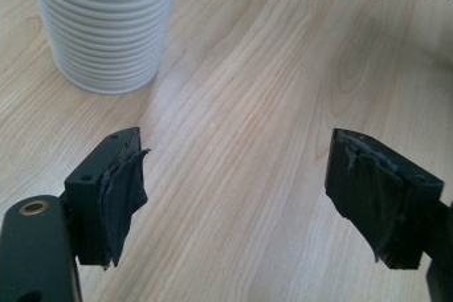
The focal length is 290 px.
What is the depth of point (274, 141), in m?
0.21
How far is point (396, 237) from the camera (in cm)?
7.4
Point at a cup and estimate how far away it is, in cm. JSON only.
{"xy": [106, 20], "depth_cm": 13.3}
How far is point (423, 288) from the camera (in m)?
0.19
